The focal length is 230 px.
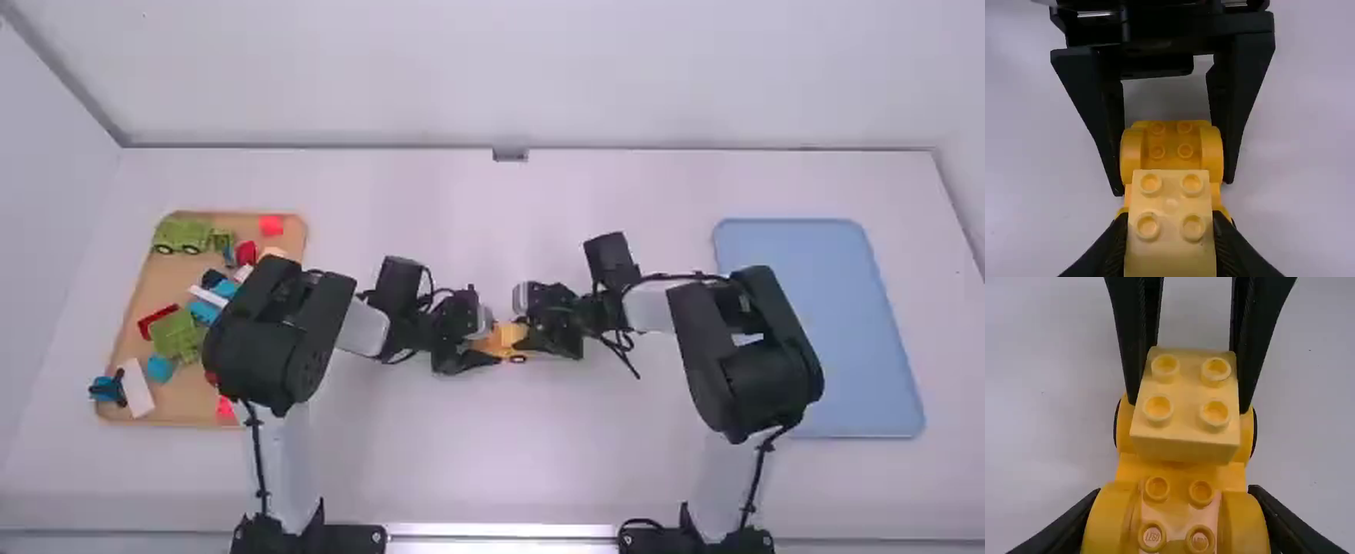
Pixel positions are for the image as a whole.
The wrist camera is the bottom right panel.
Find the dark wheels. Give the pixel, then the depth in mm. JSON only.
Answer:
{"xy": [1255, 434], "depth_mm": 101}

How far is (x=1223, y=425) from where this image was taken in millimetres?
68

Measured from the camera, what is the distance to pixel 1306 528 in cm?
6.2

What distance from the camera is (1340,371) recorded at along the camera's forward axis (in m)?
0.15

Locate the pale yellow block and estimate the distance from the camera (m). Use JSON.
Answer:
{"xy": [1184, 433], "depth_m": 0.070}

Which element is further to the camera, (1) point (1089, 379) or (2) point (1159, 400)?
(1) point (1089, 379)

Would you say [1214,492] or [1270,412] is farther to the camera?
[1270,412]

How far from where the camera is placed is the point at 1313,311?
0.621 ft

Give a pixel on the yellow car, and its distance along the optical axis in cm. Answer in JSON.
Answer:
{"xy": [1180, 472], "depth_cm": 9.1}

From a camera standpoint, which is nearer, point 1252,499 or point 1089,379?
point 1252,499

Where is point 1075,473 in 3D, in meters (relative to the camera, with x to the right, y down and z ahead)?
(-0.049, 0.027, 0.110)

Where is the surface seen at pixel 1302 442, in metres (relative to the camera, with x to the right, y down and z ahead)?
(0.069, 0.013, 0.121)

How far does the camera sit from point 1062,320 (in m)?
0.18

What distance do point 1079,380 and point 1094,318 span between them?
0.07m

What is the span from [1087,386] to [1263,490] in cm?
11.4

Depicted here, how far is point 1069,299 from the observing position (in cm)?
19.6

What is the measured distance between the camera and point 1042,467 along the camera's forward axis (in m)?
0.11

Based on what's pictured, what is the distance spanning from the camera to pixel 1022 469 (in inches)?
4.36

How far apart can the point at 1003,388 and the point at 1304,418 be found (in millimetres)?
182

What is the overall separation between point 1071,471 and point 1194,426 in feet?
0.24
